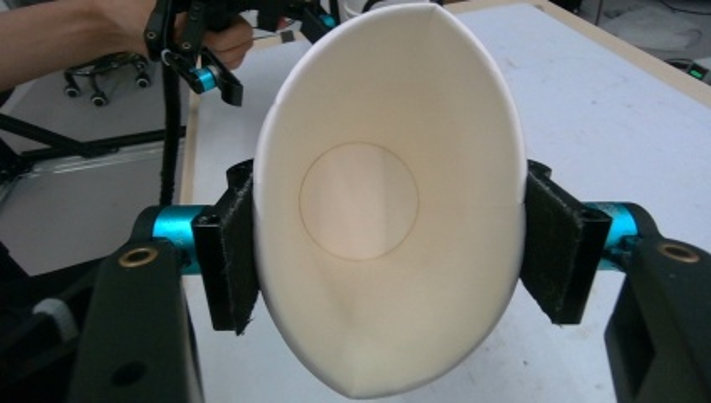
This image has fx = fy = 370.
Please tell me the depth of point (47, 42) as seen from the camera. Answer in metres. 0.320 metres
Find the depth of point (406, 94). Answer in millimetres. 105 millimetres
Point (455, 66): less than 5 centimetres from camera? Nope
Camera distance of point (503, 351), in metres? 0.214 metres
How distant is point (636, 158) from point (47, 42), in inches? 20.7 inches
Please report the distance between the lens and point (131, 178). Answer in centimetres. 140.0 centimetres
